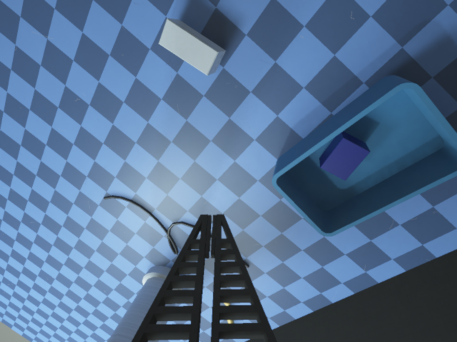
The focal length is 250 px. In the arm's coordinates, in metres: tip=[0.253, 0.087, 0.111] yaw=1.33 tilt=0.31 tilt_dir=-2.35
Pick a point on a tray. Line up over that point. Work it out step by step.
Tray: pixel (390, 166)
Going straight down, the gripper lands at: (261, 123)
Offset right in the picture ≈ 0.150 m
Offset up in the picture ≈ -0.041 m
Picture right, in the arm's axes = (cos(yaw), sin(yaw)) = (cos(1.33), sin(1.33)) = (0.238, 0.971)
Picture up, in the arm's axes = (-sin(yaw), cos(yaw)) = (-0.971, 0.238)
Move = offset right × picture right + offset up × picture up = 0.150 × (0.238, 0.971) + (-0.041) × (-0.971, 0.238) = (0.076, 0.136) m
New position = tip + move = (0.253, 0.087) + (0.076, 0.136) = (0.329, 0.223) m
Distance to move = √(0.076² + 0.136²) = 0.156 m
Already lined up (within 0.02 m)? 0.156 ≥ 0.02, so no
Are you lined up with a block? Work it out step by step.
Block: pixel (343, 155)
Going straight down, the gripper lands at: (261, 123)
Offset right in the picture ≈ 0.094 m
Offset up in the picture ≈ -0.021 m
Picture right, in the arm's axes = (cos(yaw), sin(yaw)) = (cos(1.33), sin(1.33)) = (0.238, 0.971)
Picture up, in the arm's axes = (-sin(yaw), cos(yaw)) = (-0.971, 0.238)
Move = offset right × picture right + offset up × picture up = 0.094 × (0.238, 0.971) + (-0.021) × (-0.971, 0.238) = (0.043, 0.086) m
New position = tip + move = (0.253, 0.087) + (0.043, 0.086) = (0.296, 0.173) m
Distance to move = √(0.043² + 0.086²) = 0.096 m
Lined up (within 0.02 m)? 0.096 ≥ 0.02, so no
